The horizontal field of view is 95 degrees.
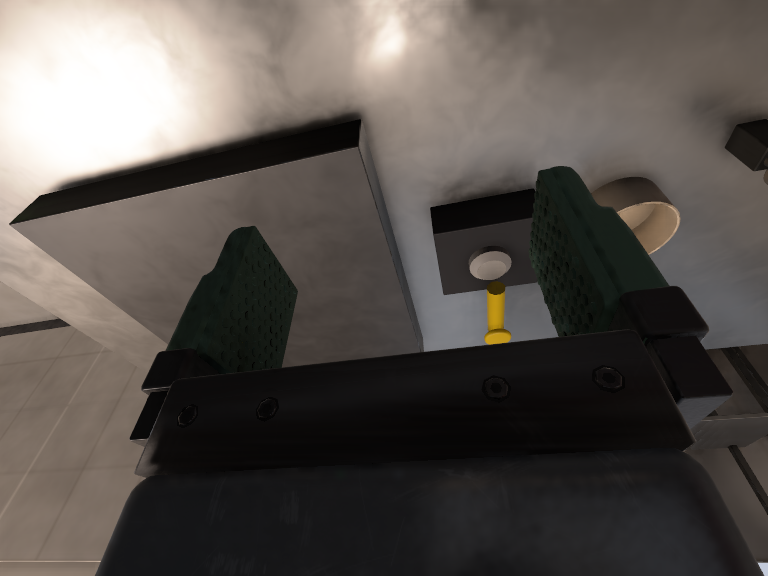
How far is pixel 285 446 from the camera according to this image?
0.063 meters

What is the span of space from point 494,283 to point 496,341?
9.7cm

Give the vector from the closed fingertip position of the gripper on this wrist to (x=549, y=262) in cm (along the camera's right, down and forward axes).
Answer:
(4.6, 1.0, -2.1)

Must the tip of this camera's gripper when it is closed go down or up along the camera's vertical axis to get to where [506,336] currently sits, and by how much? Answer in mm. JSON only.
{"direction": "down", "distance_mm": 83}

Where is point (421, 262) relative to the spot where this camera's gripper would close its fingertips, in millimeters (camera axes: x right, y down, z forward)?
(52, -21, 408)

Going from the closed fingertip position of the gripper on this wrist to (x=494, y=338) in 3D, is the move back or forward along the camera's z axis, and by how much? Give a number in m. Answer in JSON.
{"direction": "forward", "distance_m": 0.347}

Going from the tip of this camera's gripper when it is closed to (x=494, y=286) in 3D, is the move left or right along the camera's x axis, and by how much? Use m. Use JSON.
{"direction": "right", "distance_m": 0.129}

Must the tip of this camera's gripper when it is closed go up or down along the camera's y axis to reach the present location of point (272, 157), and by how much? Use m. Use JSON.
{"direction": "up", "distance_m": 0.117}

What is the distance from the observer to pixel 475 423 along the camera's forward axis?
0.058 metres

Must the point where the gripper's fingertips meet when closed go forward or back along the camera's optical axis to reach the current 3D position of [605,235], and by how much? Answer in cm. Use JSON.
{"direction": "back", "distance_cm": 4.6}

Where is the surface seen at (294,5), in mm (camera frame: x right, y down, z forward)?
(-77, -243, 302)

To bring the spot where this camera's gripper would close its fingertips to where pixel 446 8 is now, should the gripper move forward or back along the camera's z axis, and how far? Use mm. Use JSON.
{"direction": "forward", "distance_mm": 172}

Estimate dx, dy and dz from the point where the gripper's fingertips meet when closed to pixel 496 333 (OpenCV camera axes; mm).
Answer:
(145, 78, 339)

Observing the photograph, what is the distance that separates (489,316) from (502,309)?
0.073 feet

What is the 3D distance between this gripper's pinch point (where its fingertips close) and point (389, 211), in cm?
34.6

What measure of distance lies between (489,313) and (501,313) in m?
0.015

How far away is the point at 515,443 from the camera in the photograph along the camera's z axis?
5.4cm

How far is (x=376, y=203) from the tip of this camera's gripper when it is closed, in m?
0.268

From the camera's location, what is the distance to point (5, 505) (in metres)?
1.445

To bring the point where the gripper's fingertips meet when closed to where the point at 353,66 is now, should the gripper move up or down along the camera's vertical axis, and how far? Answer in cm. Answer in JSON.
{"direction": "up", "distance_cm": 19.5}
